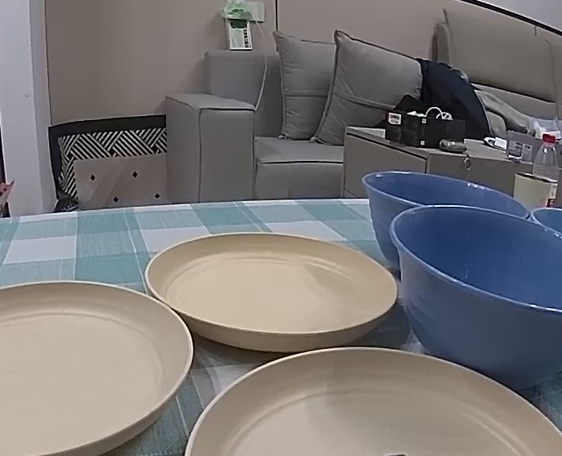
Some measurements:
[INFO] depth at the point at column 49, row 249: 50.1cm.
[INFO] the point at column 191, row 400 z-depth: 27.8cm.
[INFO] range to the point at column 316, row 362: 28.6cm.
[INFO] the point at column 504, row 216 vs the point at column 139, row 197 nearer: The point at column 504, row 216.
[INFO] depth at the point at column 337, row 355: 29.1cm.
